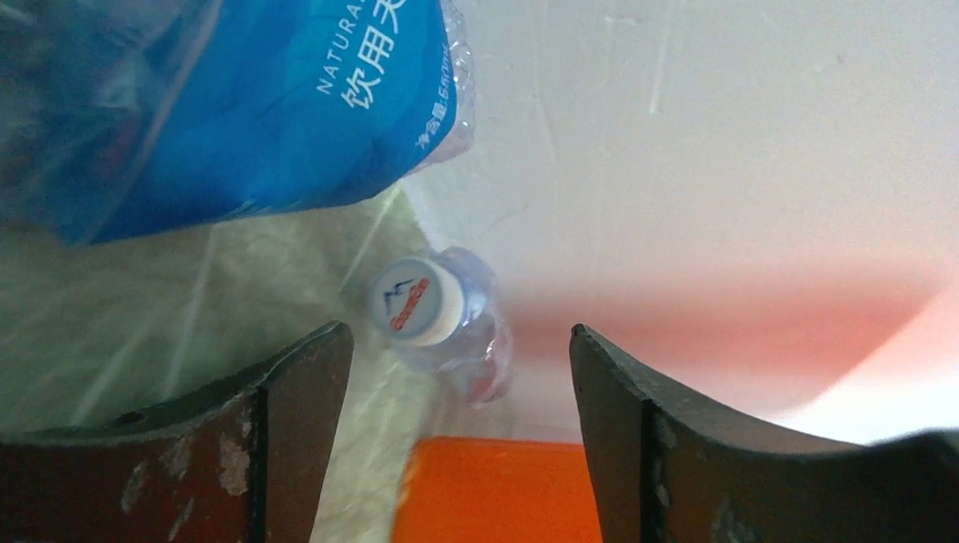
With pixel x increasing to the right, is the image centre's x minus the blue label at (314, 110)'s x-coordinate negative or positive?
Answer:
positive
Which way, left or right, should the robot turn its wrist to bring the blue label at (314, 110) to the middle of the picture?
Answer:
left
